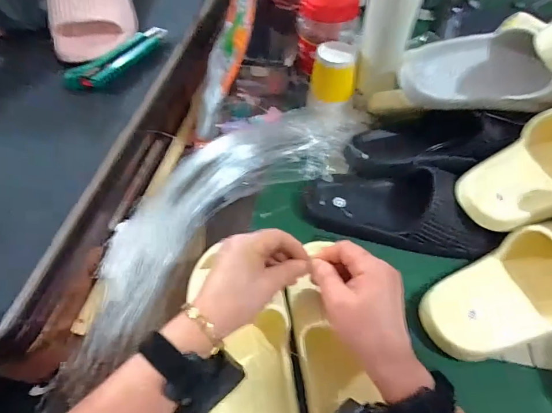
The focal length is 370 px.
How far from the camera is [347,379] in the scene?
0.35 m

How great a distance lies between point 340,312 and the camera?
31.6 centimetres

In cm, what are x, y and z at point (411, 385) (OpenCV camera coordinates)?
(10.6, 14.1, 28.9)

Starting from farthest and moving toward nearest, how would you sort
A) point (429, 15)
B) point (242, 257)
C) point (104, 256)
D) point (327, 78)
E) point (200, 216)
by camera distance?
point (429, 15)
point (327, 78)
point (200, 216)
point (104, 256)
point (242, 257)

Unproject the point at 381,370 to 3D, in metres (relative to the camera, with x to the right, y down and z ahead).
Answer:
(0.086, 0.133, 0.297)

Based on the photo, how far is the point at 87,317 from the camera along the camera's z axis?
1.308 feet

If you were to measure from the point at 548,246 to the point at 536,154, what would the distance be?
0.12 meters

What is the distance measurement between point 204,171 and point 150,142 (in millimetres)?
80

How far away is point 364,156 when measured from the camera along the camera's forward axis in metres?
0.48

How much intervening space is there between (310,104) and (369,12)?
0.482 ft

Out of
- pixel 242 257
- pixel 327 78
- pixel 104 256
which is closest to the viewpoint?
pixel 242 257

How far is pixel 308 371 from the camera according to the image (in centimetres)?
35.4

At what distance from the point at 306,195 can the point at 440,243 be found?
17.0 centimetres

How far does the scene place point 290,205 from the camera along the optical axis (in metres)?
0.48

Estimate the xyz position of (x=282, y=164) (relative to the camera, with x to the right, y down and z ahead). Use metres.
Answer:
(0.008, -0.059, 0.508)

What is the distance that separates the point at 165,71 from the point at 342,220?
30.9 centimetres

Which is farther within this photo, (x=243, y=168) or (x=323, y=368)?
(x=243, y=168)

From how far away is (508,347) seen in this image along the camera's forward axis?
0.39 m

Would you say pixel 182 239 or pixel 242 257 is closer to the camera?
pixel 242 257

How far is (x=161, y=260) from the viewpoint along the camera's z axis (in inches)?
17.21

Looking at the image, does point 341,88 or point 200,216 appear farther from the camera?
point 341,88

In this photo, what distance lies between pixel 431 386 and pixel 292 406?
12.7 centimetres

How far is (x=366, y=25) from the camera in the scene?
51.4 centimetres
